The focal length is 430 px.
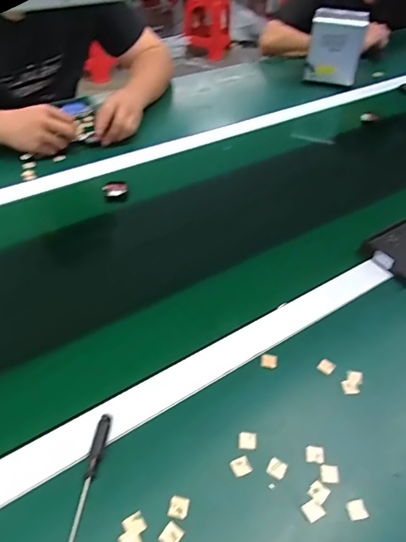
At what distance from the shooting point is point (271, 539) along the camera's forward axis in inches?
14.79

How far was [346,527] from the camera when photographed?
15.21 inches

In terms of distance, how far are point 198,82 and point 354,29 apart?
0.38 m

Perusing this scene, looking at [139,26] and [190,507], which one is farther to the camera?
[139,26]

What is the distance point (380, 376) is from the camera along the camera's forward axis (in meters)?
0.57

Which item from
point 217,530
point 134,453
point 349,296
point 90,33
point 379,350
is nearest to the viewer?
point 217,530

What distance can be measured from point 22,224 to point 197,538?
1.680ft

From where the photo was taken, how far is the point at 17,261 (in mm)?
817

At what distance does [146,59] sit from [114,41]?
112mm

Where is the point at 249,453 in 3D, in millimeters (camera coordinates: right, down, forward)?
(45, 180, 427)

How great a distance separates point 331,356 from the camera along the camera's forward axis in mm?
611

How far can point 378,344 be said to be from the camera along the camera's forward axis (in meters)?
0.58

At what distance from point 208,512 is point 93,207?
0.50m

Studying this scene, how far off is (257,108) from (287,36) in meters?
0.22

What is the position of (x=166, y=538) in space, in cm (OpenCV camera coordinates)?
(-3.1, 22.9, 37.1)

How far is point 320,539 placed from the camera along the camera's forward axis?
14.90 inches

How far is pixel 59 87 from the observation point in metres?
1.03

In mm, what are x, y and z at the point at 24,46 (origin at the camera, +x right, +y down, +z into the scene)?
(-411, -516, 995)

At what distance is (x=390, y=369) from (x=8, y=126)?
733 millimetres

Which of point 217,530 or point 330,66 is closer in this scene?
point 217,530

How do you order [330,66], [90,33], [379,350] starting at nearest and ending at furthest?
[379,350]
[90,33]
[330,66]

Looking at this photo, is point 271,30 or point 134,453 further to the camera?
point 271,30

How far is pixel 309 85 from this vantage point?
3.875 feet
